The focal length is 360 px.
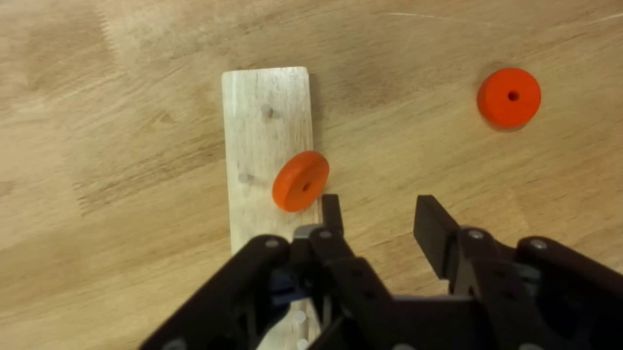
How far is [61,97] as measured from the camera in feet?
0.751

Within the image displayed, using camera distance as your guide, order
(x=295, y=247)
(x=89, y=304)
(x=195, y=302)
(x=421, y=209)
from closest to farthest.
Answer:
(x=195, y=302), (x=295, y=247), (x=421, y=209), (x=89, y=304)

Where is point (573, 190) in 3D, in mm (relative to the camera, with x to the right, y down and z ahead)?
(170, 9, 234)

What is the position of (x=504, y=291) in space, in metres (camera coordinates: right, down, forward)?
(0.048, 0.029, 0.089)

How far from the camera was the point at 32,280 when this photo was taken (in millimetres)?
225

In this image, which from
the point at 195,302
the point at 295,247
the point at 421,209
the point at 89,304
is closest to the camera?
the point at 195,302

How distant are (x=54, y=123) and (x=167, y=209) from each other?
91mm

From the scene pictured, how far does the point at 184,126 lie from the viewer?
0.756 feet

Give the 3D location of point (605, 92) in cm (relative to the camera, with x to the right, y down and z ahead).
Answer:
(19.3, -5.6, 23.6)

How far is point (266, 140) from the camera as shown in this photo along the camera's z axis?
0.220 metres

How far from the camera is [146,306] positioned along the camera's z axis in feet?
0.741

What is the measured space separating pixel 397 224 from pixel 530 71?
135 mm

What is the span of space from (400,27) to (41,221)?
0.861 ft

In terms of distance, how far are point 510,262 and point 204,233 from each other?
0.178 m

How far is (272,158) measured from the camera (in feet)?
0.723

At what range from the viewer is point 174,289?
0.227 meters

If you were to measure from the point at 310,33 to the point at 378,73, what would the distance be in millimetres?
52

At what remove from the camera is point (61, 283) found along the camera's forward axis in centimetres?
22.5

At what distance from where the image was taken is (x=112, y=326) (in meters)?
0.225

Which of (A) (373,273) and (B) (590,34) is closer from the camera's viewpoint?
(A) (373,273)

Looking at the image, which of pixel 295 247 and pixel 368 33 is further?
pixel 368 33

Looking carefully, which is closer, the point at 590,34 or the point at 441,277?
the point at 441,277

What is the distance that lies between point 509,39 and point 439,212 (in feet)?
0.525
